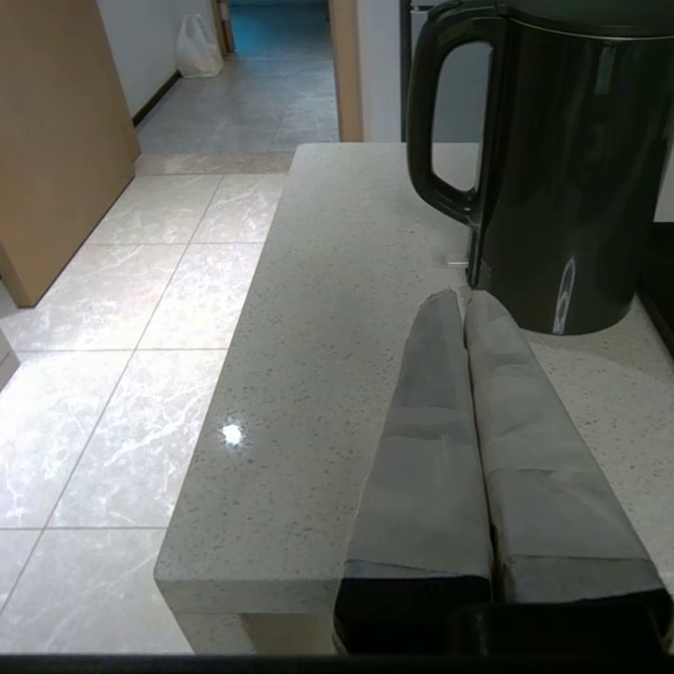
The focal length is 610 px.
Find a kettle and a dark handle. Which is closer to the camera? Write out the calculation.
Kettle: pixel (593, 57), depth ≈ 35.4 cm
Dark handle: pixel (444, 31), depth ≈ 39.1 cm
Comparison: 35.4 < 39.1
Closer to the camera: kettle
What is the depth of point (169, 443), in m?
1.538
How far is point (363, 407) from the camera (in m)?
0.422
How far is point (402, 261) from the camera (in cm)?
56.7
